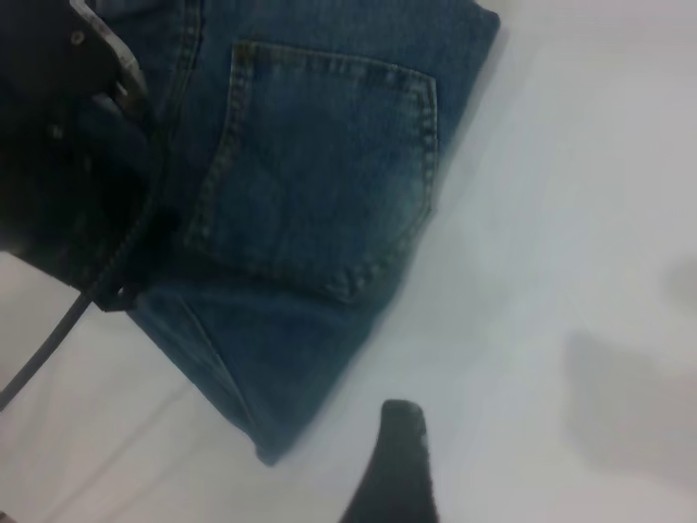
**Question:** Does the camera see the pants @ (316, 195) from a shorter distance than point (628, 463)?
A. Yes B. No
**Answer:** B. No

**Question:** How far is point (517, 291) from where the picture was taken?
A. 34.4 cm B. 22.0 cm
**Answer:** A. 34.4 cm

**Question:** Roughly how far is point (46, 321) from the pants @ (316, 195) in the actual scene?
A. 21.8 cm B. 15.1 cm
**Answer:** A. 21.8 cm

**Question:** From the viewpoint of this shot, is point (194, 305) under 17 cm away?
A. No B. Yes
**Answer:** A. No

